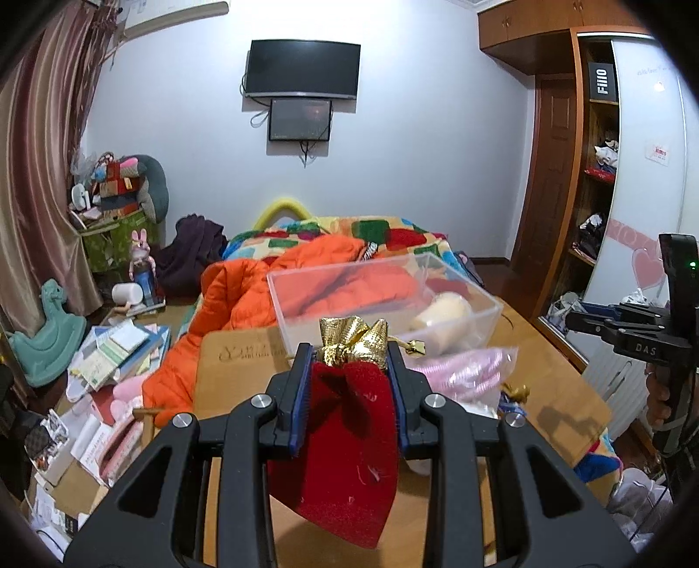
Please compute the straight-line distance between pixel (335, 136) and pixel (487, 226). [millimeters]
1620 millimeters
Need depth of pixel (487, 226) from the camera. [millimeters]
2289 millimeters
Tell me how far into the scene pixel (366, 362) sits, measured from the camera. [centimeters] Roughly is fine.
10 centimeters
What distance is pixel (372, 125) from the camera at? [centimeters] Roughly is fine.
165 centimeters
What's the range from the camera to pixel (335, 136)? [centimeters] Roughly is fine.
164 centimeters
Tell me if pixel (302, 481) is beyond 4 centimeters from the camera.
Yes
